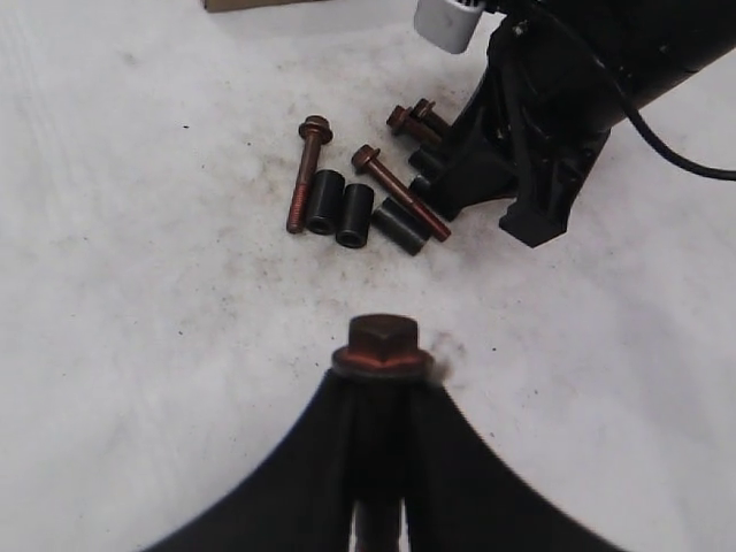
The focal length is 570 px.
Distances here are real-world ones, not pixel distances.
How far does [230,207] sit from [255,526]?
25.6 cm

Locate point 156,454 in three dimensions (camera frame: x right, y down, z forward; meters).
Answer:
(-0.090, 0.086, 0.243)

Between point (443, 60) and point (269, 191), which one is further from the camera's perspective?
point (443, 60)

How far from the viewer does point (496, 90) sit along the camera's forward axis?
0.275 meters

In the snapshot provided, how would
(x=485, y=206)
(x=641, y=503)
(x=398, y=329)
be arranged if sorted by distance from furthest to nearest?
(x=485, y=206) → (x=641, y=503) → (x=398, y=329)

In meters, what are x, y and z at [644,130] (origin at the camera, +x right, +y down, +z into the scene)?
(0.119, -0.052, 0.247)

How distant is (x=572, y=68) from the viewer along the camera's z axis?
23.8 cm

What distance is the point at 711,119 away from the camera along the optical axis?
482 millimetres

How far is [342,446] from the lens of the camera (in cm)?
8.6

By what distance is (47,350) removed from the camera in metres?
0.248

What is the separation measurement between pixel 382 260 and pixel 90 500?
178mm

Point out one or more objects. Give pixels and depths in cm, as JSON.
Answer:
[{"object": "copper bolt", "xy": [380, 343], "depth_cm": 10.4}]

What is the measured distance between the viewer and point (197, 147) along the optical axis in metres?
0.317

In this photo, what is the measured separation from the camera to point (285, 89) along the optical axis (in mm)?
356

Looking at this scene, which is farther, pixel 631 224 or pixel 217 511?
pixel 631 224

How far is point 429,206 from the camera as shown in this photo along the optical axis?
34.2cm

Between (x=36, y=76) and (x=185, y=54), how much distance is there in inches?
3.20

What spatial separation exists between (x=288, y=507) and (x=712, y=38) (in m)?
0.223
